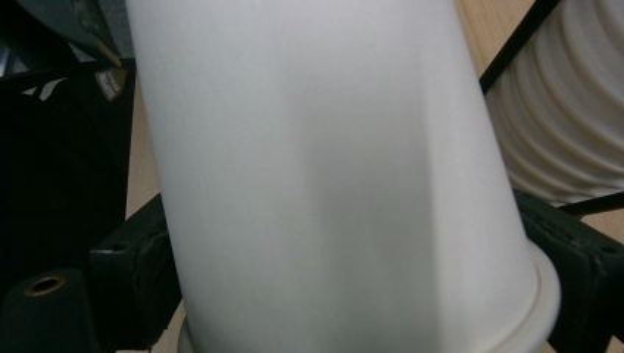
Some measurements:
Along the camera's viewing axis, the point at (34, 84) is 12.4 inches out.
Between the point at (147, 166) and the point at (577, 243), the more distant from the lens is the point at (147, 166).
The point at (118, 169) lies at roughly 9.3 inches from the camera.
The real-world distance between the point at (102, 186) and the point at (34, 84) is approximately 7.4 inches.
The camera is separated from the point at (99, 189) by 8.5 inches.
